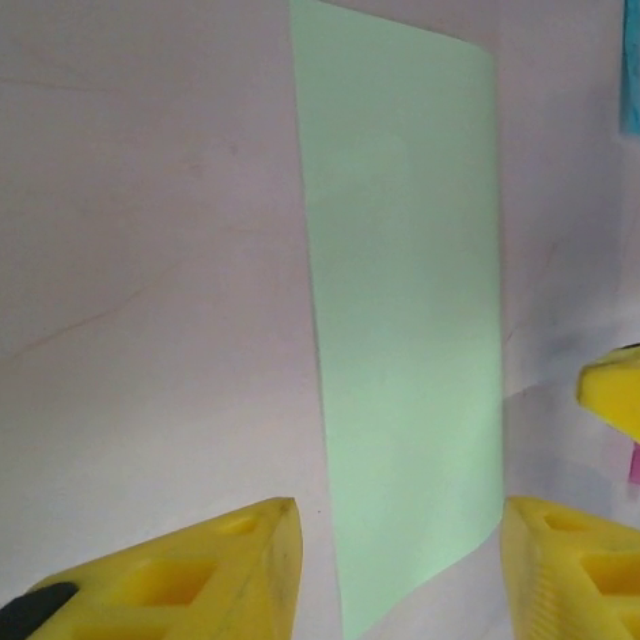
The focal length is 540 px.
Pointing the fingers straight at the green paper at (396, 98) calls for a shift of 0 cm to the left and 6 cm up.
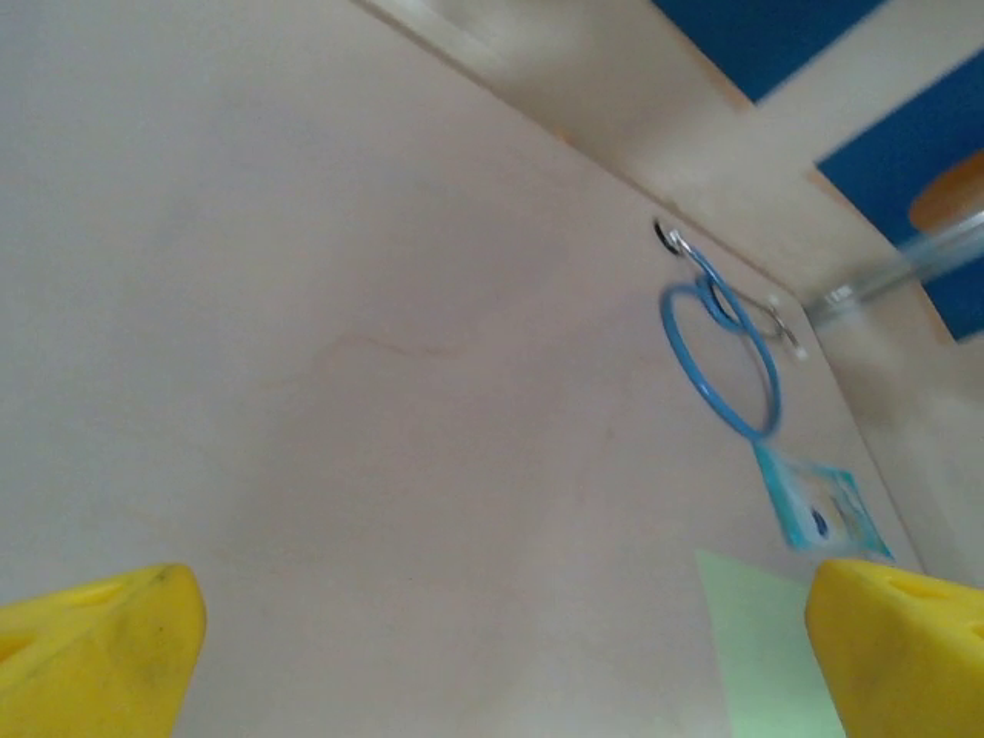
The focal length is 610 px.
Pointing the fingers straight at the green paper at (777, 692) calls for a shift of 18 cm to the right and 27 cm down.
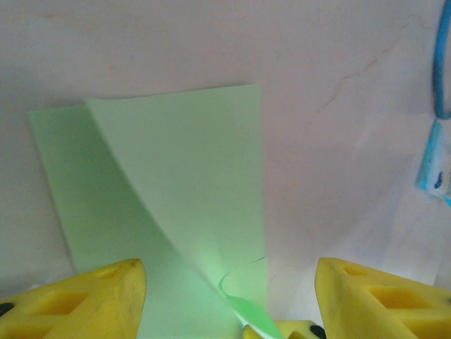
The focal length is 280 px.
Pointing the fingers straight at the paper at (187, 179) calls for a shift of 2 cm to the left and 1 cm up.
